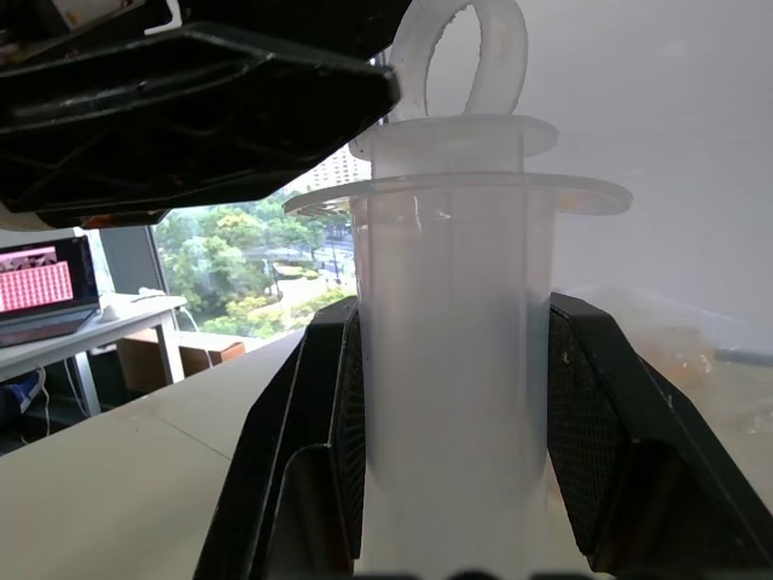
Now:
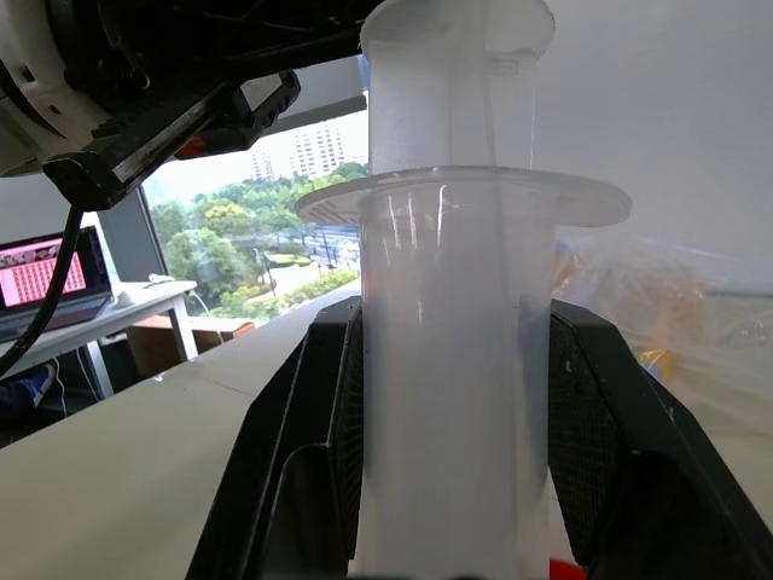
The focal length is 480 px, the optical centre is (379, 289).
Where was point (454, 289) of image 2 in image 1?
moved
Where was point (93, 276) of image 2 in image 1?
[81, 286]
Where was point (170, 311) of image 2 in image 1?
[157, 327]
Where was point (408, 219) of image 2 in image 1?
moved
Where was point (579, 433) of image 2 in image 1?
on the gripper
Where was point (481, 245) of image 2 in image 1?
moved
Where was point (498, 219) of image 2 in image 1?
moved
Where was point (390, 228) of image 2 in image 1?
moved
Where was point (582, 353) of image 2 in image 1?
on the gripper
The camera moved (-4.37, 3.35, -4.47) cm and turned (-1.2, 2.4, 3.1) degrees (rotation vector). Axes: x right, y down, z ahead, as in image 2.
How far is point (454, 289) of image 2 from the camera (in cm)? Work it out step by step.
In image 1: it moved, so can't triangulate
Estimated depth: about 7.7 cm
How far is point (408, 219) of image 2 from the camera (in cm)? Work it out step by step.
In image 1: it moved, so can't triangulate
Estimated depth: about 8.0 cm
